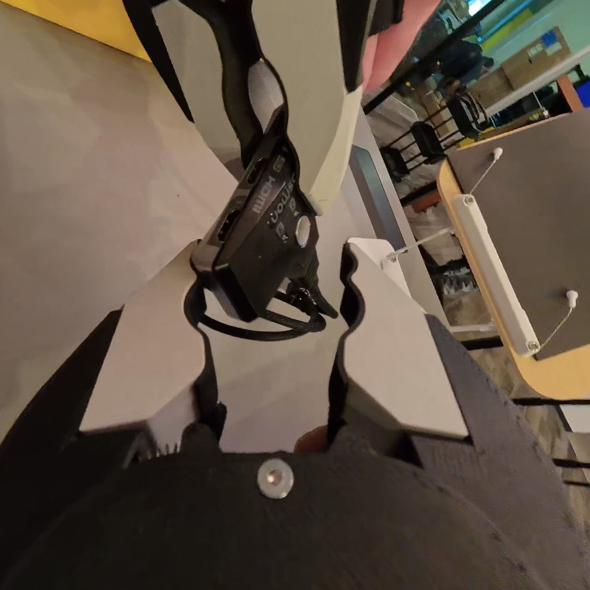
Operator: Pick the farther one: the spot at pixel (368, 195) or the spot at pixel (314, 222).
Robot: The spot at pixel (368, 195).
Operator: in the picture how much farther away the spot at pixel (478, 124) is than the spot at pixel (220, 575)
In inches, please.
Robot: Approx. 81.4 inches.
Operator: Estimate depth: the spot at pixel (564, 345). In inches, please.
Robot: Approx. 15.6 inches.
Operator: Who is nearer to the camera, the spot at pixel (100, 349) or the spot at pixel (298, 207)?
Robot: The spot at pixel (100, 349).
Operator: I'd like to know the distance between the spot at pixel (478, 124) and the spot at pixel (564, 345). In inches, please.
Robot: Approx. 92.1 inches.
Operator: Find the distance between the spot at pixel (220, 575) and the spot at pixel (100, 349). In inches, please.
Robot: Approx. 2.3 inches.
